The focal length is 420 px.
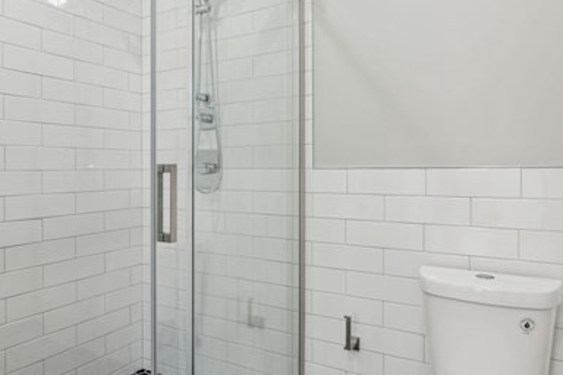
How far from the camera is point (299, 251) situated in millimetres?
1850

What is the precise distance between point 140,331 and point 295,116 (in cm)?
157

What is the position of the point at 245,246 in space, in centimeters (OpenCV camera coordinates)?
(-13, 22, 157)

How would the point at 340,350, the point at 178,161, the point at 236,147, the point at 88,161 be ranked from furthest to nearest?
1. the point at 88,161
2. the point at 340,350
3. the point at 236,147
4. the point at 178,161

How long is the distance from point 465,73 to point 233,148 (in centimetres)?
88

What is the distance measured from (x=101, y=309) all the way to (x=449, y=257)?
69.2 inches

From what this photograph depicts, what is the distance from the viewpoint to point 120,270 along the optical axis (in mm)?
2356

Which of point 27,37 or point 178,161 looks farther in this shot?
point 27,37

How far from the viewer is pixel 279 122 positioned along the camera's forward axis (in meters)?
1.71

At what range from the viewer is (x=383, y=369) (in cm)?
171

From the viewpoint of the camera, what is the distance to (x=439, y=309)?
1399 mm

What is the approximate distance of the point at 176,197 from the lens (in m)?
1.26

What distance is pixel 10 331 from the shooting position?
1.89 meters

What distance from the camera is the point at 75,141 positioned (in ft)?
6.95

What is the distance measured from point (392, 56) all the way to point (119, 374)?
7.03 feet

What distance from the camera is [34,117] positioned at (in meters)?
1.94

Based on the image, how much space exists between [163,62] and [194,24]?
15cm

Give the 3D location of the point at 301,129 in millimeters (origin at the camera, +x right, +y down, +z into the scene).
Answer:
(88, -256, 1836)

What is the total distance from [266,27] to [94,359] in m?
1.86

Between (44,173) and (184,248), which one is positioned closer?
(184,248)

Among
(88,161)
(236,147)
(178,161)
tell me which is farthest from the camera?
(88,161)

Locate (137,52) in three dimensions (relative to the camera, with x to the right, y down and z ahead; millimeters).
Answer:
(-823, -780, 2404)

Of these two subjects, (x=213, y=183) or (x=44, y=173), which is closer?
(x=213, y=183)
